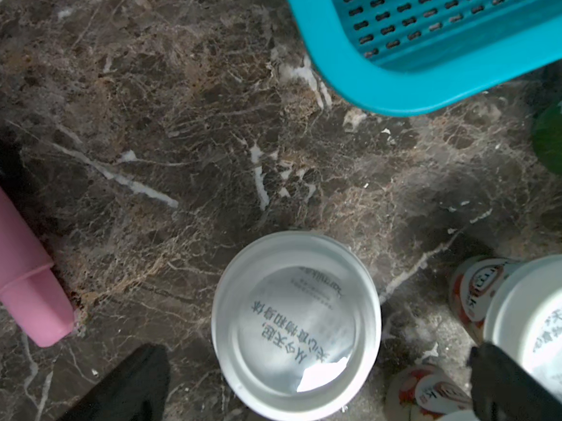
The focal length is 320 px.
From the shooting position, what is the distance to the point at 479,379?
9.0 cm

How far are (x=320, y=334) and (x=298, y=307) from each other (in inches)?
0.56

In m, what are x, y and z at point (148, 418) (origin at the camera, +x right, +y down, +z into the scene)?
(-0.034, 0.051, 0.097)

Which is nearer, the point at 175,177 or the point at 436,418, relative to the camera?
the point at 436,418

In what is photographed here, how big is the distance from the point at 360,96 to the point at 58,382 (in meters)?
0.243

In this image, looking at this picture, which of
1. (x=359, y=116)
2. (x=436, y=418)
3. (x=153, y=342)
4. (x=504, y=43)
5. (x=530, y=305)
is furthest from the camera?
(x=153, y=342)

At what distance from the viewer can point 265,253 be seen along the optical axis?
14.1 cm

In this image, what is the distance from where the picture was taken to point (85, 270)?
0.220m

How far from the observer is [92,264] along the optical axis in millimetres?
220

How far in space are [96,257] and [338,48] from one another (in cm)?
19.4

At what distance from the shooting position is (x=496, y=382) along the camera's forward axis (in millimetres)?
81

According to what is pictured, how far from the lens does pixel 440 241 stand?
0.667ft

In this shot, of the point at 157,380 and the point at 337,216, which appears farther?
the point at 337,216

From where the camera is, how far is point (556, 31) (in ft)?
0.304

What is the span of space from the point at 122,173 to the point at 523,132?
0.854ft

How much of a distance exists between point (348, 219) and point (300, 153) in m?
0.051

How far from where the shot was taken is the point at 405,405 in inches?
7.20

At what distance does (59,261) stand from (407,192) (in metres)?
0.222

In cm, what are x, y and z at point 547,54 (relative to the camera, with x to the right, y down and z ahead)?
(8.9, -4.9, 9.4)

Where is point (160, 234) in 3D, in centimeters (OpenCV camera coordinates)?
(-7.3, 1.3, 21.6)

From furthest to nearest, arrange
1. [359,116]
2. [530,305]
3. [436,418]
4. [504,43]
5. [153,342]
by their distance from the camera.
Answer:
[153,342] > [359,116] > [436,418] > [530,305] > [504,43]

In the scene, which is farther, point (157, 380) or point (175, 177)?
point (175, 177)

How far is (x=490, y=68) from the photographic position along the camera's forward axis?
9.5 centimetres
